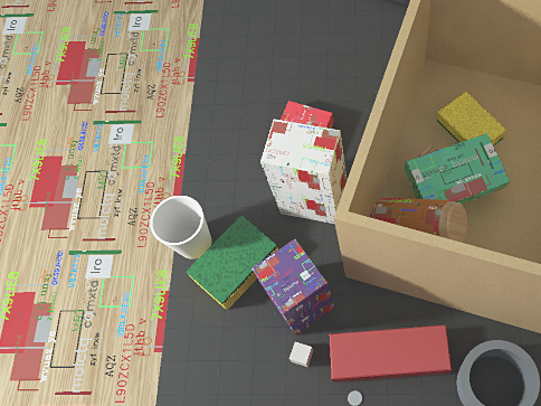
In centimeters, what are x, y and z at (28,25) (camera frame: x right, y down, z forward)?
(-74.6, -55.5, 218.5)

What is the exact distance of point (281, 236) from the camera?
975mm

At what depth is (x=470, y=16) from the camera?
3.030 feet

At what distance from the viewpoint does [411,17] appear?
82.8 cm

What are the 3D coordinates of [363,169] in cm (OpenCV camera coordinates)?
(10.9, -3.9, 76.3)

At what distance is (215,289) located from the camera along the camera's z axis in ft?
3.024

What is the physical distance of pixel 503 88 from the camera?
1009mm

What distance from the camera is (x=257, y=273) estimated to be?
830 millimetres

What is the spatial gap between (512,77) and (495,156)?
17.8 centimetres

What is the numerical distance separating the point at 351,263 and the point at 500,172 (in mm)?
251

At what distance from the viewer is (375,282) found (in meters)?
0.908

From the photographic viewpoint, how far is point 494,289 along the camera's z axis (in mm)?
760

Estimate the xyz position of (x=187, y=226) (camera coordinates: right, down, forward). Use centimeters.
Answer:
(-11.9, 3.4, 99.3)

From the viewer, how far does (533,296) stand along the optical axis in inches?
29.00

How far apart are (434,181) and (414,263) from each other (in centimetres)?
17.1
